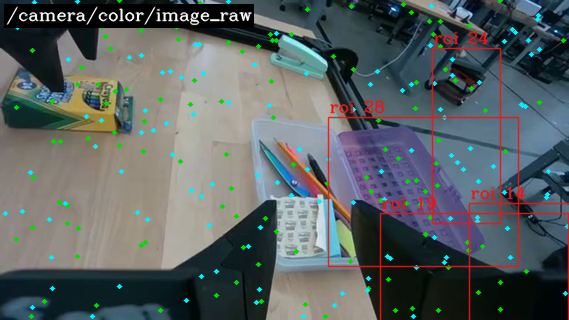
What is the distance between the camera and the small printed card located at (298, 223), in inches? Approximately 12.5 in
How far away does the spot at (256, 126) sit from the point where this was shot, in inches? Approximately 15.4 in
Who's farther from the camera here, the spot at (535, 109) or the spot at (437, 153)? The spot at (535, 109)
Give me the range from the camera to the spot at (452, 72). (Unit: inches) Approximately 122.9 in
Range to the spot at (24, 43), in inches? Approximately 9.2 in
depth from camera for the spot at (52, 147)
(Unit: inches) Approximately 11.8 in
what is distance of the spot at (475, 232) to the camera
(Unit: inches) Approximately 14.0 in
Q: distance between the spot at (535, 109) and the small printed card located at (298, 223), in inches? Approximately 202.8 in
